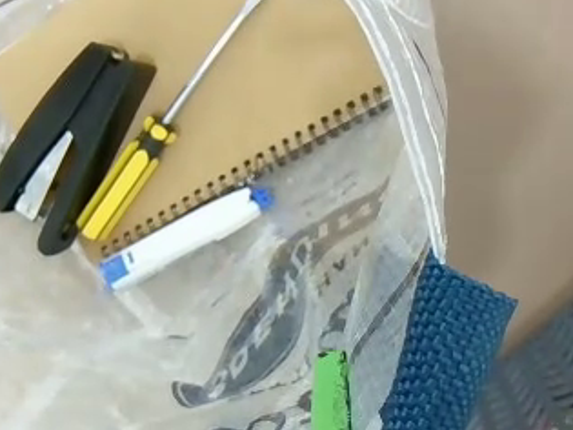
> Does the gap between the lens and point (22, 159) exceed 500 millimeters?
No
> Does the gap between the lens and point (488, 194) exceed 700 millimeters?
No
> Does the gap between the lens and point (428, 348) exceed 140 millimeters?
No
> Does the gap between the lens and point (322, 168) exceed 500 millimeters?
No
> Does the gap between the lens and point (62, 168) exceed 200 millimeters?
Yes
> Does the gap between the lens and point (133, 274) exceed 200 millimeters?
Yes
